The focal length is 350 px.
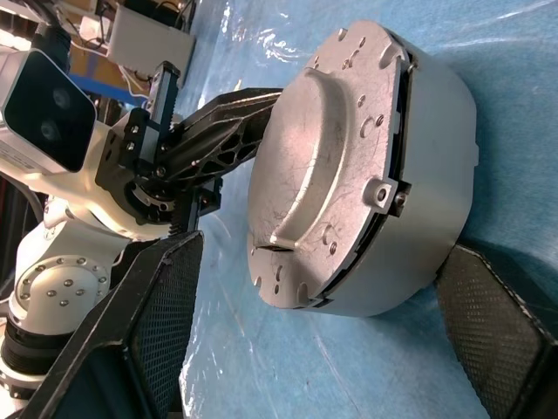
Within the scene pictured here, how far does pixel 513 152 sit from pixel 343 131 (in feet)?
0.145

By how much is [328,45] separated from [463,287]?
0.085 metres

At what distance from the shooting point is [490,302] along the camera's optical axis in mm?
70

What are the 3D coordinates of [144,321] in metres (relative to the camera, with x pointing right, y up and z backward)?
(-0.024, -0.020, -0.062)

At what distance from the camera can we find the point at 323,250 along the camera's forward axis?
8.7cm

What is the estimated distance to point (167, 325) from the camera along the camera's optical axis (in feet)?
0.237

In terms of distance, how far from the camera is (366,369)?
116 mm

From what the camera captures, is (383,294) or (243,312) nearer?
(383,294)

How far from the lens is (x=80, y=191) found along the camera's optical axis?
175 millimetres

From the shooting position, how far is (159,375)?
0.068 metres

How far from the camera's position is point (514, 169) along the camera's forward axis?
3.47 inches

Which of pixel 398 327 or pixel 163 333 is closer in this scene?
pixel 163 333

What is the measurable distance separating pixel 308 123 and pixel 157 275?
0.058 metres

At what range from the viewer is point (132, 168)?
0.484 ft

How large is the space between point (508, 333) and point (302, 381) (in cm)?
10.1

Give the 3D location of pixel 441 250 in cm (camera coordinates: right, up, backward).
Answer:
(4.1, -0.9, -8.4)

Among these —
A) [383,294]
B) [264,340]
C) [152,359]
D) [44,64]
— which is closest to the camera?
[152,359]

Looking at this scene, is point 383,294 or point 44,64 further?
point 44,64

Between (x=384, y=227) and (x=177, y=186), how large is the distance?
0.364 feet

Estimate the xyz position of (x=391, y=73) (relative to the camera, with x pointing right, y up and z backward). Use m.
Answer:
(0.027, 0.032, -0.078)

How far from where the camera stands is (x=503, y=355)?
6.6 cm

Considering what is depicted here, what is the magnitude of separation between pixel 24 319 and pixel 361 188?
0.792 feet

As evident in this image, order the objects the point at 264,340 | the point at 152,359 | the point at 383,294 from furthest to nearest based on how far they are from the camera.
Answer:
the point at 264,340
the point at 383,294
the point at 152,359
